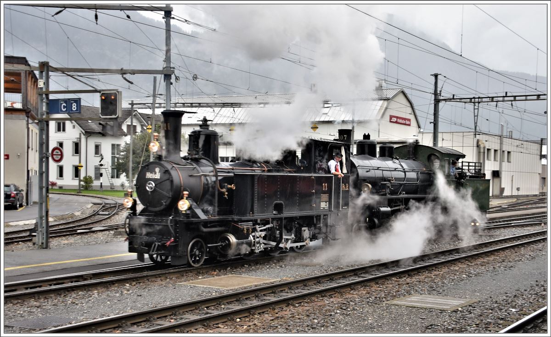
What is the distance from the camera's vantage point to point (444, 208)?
65.2 feet

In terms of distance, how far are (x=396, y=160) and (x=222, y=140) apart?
786 cm

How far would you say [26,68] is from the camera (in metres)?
14.2

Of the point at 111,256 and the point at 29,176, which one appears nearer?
the point at 111,256

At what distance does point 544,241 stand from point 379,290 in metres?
11.0

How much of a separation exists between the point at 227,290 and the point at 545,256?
1028 centimetres

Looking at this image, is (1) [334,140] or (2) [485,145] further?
(2) [485,145]

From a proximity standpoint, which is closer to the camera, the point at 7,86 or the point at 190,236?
the point at 190,236

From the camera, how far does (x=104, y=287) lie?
9.37 meters

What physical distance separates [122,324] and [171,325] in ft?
2.49

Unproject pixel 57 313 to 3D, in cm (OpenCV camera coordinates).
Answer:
(-325, 217, 761)

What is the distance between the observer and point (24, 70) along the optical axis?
1391 cm

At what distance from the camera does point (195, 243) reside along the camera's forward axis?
37.7ft

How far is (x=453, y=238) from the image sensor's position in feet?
62.5

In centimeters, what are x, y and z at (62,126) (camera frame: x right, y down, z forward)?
(-2404, -480, 5769)

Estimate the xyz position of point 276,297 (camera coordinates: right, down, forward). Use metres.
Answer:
(0.02, 2.20, 8.69)

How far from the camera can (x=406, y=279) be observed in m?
10.9

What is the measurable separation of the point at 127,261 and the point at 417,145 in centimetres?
1261

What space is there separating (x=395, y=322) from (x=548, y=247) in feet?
8.46

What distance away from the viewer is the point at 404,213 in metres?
17.8

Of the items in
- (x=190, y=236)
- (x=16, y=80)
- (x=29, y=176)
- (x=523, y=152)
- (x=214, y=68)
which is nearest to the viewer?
(x=190, y=236)

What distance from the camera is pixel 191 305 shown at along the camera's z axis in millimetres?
7770

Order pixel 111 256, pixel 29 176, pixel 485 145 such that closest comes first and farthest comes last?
pixel 111 256, pixel 29 176, pixel 485 145
